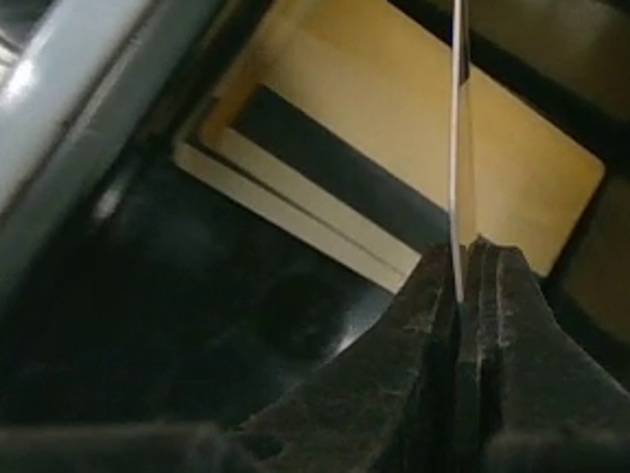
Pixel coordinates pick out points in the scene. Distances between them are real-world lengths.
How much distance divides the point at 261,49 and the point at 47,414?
3.67 inches

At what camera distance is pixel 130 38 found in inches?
6.18

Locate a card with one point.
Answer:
(460, 84)

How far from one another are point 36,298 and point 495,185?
117 mm

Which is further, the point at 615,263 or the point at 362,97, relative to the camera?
the point at 362,97

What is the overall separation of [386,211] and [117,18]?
9.7 centimetres

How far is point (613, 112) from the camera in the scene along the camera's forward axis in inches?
8.90

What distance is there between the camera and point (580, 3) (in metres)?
0.191

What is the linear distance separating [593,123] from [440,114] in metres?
0.040

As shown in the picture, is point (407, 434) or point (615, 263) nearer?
point (407, 434)

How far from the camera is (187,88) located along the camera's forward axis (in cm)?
18.9

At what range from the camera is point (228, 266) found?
0.761ft

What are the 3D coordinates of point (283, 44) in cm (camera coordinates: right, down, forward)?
(-0.7, -4.6, 23.1)

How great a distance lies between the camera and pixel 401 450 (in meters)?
0.074

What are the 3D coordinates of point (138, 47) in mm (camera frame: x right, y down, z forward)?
(-27, -30, 157)

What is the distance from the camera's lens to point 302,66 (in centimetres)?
23.2

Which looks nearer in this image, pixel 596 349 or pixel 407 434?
pixel 407 434

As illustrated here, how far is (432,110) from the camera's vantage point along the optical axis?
0.774 ft
